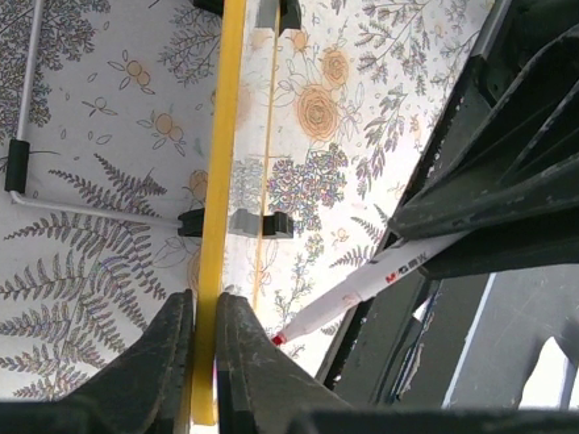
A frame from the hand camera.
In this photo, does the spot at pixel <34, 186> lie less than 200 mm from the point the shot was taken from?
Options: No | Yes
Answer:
No
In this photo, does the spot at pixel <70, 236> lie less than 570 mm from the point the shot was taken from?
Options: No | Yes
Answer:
Yes
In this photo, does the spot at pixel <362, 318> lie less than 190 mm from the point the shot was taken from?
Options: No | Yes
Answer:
No
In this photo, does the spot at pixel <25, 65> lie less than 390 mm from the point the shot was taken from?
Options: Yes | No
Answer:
Yes
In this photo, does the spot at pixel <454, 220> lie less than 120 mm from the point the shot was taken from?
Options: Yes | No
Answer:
No
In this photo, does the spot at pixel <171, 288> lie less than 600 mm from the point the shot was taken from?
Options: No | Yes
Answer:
Yes
